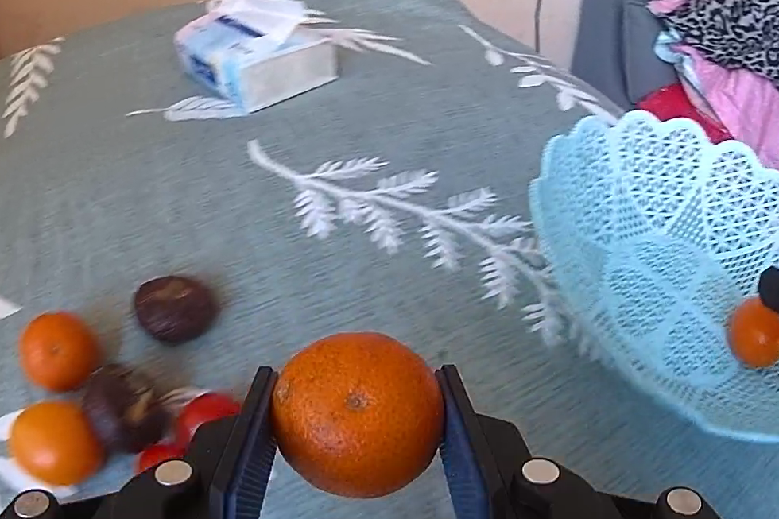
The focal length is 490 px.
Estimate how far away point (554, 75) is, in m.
0.418
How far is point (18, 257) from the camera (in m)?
0.259
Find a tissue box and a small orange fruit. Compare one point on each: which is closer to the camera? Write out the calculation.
Tissue box: at (226, 54), depth ≈ 34.9 cm
Small orange fruit: at (359, 412), depth ≈ 9.5 cm
Depths: 9.5 < 34.9
Closer: small orange fruit
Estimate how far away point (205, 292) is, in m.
0.229
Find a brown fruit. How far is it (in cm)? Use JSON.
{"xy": [178, 308], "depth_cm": 21.6}
